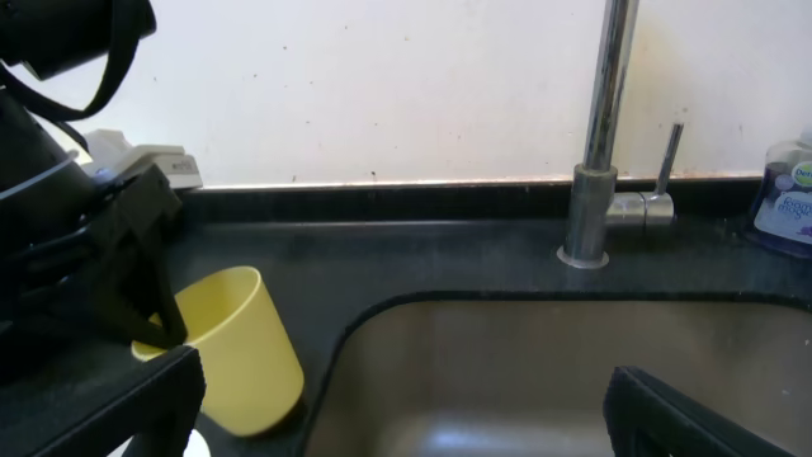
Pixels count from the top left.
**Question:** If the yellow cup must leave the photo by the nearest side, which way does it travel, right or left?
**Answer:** left

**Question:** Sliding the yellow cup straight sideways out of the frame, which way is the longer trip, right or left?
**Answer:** right

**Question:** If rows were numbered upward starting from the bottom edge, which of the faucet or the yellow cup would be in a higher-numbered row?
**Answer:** the faucet

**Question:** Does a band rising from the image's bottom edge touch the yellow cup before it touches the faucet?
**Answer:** yes

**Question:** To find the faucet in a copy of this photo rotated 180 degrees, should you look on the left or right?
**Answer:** left

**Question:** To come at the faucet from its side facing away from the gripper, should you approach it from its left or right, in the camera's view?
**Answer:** right

